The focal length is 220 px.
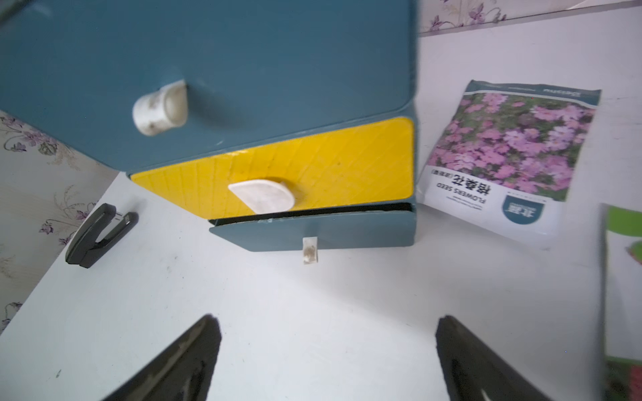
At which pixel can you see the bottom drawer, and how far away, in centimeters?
[313, 229], 19.4 centimeters

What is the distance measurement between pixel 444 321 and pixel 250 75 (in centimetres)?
11.7

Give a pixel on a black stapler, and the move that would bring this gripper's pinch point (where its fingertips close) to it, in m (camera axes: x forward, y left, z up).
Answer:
(94, 233), offset (0.251, 0.351, 0.002)

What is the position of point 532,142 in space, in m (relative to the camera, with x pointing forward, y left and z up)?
(0.212, -0.199, 0.050)

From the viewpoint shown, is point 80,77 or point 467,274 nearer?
point 80,77

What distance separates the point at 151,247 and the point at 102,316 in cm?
9.8

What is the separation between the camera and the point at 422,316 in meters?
0.186

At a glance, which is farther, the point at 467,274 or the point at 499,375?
the point at 467,274

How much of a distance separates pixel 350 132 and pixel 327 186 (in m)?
0.043

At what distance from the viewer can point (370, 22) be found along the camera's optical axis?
68 mm

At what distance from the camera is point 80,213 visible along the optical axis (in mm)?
474

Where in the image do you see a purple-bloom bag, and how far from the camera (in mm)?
(503, 149), 219 mm

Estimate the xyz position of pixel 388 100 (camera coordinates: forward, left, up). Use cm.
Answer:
(8.9, -2.6, 3.6)

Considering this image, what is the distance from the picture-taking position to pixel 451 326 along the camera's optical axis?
0.278 ft

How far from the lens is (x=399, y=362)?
0.584 ft

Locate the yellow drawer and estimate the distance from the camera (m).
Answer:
(295,166), 0.126 m

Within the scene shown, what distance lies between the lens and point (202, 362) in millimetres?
83

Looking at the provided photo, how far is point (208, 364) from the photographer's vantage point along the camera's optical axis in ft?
0.288

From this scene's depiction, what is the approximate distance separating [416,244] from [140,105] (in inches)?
8.49

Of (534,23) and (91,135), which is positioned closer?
(91,135)

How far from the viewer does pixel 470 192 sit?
0.711 ft
